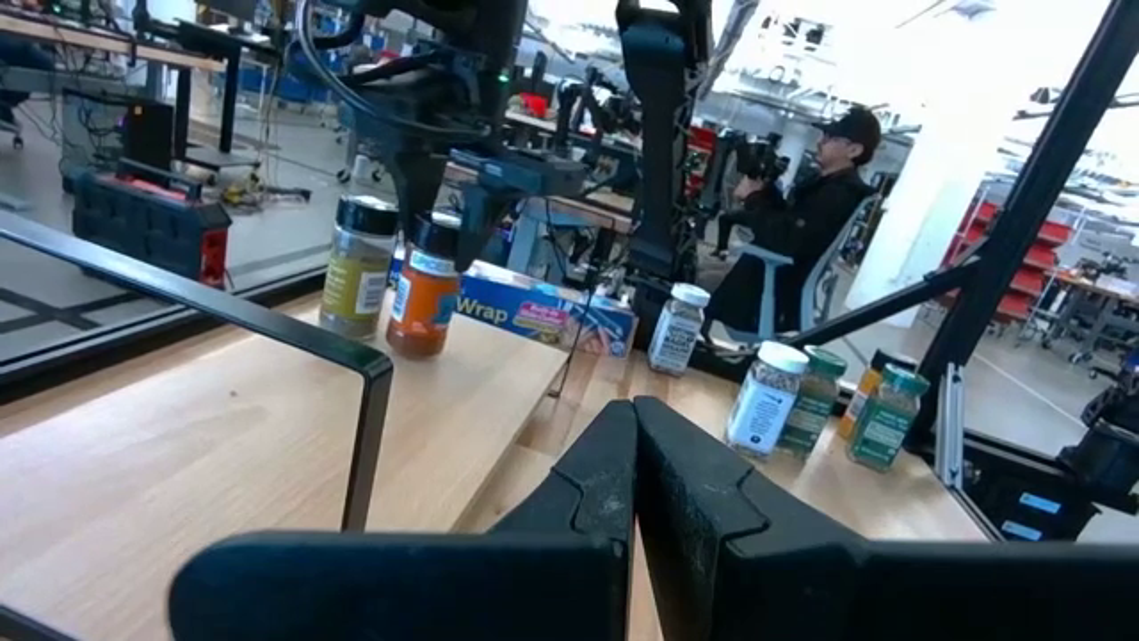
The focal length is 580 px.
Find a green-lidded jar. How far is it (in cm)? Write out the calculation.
Location: (892, 408)
Edge pixels: (864, 463), (909, 370)
Apparent size = √((909 − 864)² + (463 − 370)²) = 103 px
Physical size ≈ 11.1 cm
Distance from the camera = focal length × physical size ÷ apparent size = 580 × 11.1 ÷ 103 = 62.5 cm
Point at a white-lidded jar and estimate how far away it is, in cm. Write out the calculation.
Location: (682, 317)
Edge pixels: (664, 370), (692, 286)
Apparent size = √((692 − 664)² + (370 − 286)²) = 89 px
Physical size ≈ 10.7 cm
Distance from the camera = focal length × physical size ÷ apparent size = 580 × 10.7 ÷ 89 = 69.7 cm
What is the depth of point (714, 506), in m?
0.065
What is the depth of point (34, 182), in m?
2.547
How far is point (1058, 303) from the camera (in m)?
3.954
